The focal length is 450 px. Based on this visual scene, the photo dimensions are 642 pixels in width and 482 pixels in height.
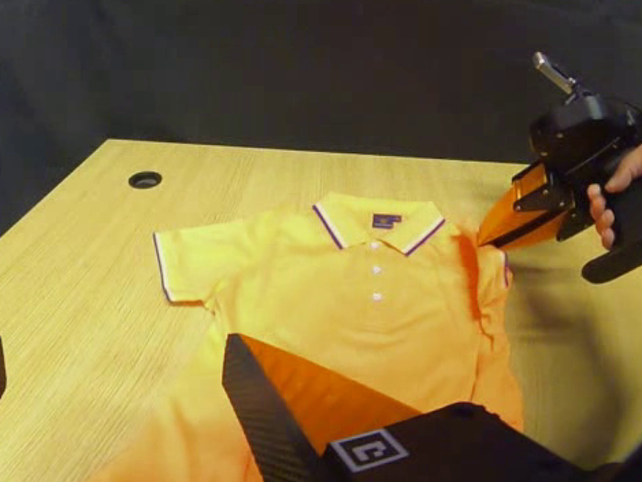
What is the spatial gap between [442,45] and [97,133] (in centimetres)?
67.9

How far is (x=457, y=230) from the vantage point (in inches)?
23.36

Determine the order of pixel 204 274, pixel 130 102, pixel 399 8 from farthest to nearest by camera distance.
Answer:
pixel 130 102
pixel 399 8
pixel 204 274

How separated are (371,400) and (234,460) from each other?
24.5cm

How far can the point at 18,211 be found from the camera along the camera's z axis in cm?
76.0

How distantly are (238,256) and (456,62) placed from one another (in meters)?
0.476

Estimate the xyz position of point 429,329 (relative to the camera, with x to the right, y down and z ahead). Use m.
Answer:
(0.122, 0.105, 0.450)

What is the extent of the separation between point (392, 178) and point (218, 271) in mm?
355

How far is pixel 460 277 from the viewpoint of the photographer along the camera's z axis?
505 mm

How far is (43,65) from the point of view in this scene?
62.4 cm

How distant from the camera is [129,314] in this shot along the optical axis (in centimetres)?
42.8

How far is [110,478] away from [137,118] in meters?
0.708

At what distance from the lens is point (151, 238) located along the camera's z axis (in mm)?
537

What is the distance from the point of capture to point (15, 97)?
25.11 inches

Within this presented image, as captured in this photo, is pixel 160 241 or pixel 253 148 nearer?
pixel 160 241

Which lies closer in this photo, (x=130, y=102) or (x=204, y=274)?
(x=204, y=274)

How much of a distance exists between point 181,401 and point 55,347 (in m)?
0.147

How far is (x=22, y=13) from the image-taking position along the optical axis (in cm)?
54.4

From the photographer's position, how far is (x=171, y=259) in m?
0.510

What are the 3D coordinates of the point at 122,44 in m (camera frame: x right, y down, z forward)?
(-0.327, -0.393, 0.635)

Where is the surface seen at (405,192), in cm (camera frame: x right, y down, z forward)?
(13.6, -7.7, 68.2)

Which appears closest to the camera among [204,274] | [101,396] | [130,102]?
[101,396]

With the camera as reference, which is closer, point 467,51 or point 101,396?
point 101,396
